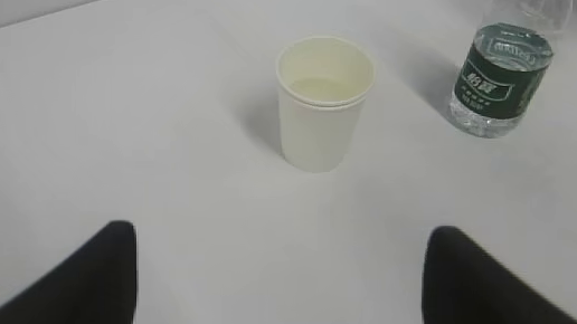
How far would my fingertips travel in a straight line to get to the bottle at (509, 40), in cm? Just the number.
35.0
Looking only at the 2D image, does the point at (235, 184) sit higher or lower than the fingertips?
higher
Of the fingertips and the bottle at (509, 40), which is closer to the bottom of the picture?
the fingertips
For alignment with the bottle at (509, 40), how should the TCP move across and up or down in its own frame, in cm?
17.1 to the right, 3.6 down
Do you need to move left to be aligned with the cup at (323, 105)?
no
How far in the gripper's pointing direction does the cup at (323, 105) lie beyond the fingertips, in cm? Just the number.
24.6
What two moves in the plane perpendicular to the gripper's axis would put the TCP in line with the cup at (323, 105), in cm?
2.9 to the right, 6.6 down
